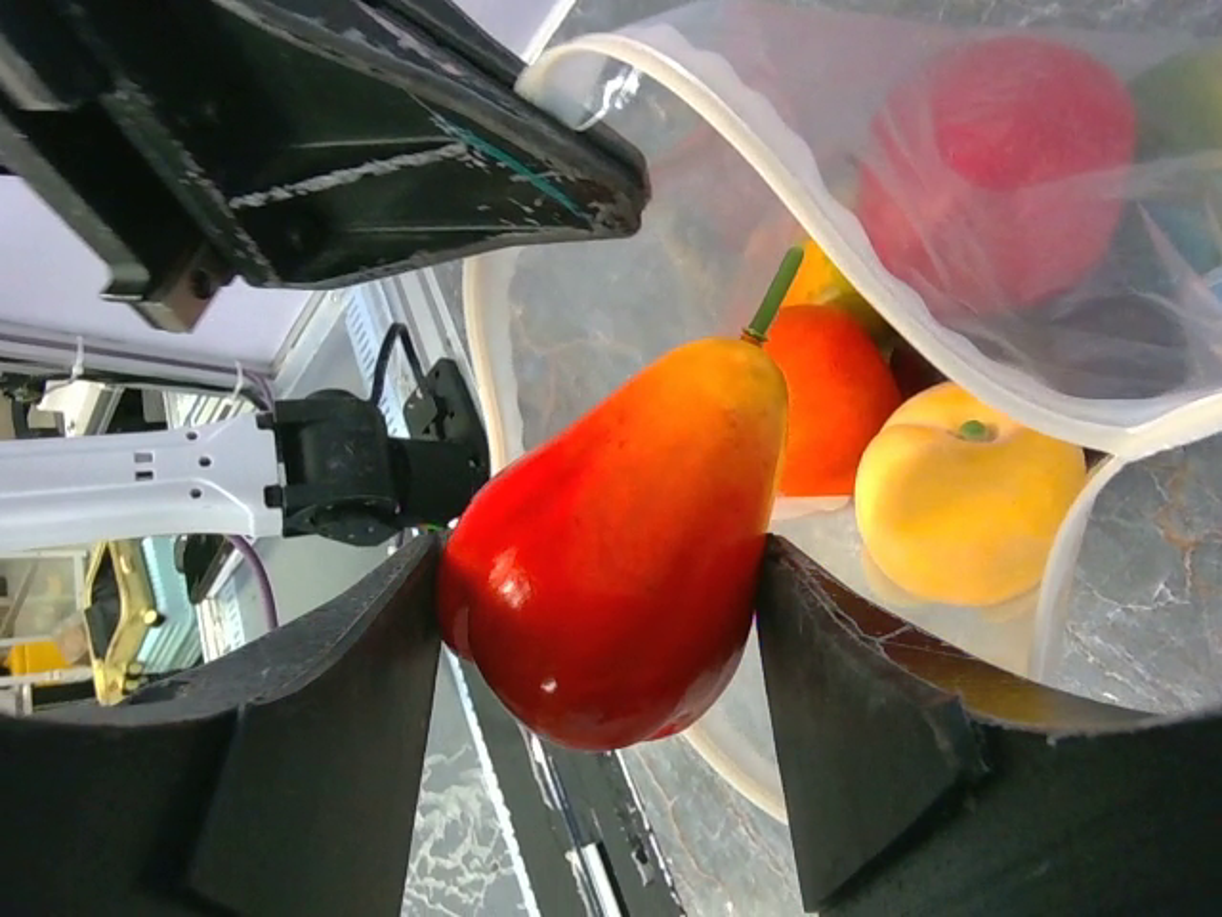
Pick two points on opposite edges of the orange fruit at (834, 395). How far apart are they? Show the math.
True size ≈ 7.1 cm
Endpoints: (825, 308), (845, 494)
Size in the image = √((845 − 825)² + (494 − 308)²) = 187 px
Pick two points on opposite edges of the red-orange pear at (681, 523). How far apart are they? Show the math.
True size ≈ 4.6 cm
Endpoints: (594, 408), (751, 615)
Size in the image = √((751 − 594)² + (615 − 408)²) = 260 px
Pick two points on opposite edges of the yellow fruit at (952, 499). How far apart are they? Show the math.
True size ≈ 5.4 cm
Endpoints: (864, 454), (1049, 549)
Size in the image = √((1049 − 864)² + (549 − 454)²) = 208 px
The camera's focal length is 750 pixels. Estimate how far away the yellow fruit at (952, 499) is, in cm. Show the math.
Depth = focal length × true size ÷ size in the image = 750 × 5.4 ÷ 208 = 19.5 cm
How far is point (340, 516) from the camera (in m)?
0.43
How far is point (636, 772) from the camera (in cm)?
42.5
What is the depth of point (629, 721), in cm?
11.7
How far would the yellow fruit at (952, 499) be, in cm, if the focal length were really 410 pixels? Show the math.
Depth = focal length × true size ÷ size in the image = 410 × 5.4 ÷ 208 = 10.6 cm
